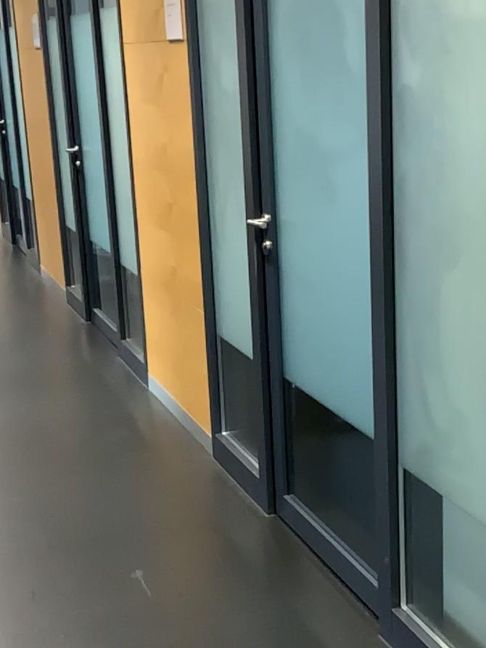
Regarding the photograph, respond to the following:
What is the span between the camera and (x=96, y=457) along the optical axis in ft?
14.6

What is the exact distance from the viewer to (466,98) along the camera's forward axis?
2.79 metres

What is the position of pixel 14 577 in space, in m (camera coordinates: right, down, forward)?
(-0.68, 0.76, 3.49)

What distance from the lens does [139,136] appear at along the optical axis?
475 cm

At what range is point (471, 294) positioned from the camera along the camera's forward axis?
2.42 meters

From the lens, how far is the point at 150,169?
4.71m

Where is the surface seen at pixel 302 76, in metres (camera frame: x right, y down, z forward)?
(0.24, -0.97, 4.54)

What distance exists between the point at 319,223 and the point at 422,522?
5.89 feet

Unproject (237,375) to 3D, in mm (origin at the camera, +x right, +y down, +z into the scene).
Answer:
(-18, 175, 3898)

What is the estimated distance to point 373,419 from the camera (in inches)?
119

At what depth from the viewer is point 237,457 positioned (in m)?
4.00

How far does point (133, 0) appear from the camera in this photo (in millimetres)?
4622

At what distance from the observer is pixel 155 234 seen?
478 cm
